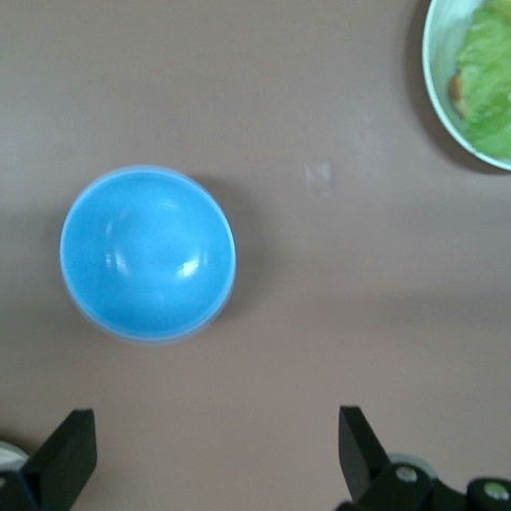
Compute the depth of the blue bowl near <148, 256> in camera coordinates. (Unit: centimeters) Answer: 36.6 cm.
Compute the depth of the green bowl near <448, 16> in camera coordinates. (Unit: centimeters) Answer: 31.5 cm.
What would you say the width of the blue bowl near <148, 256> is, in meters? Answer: 0.137 m.
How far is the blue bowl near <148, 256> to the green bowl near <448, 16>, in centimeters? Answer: 30.9 cm.
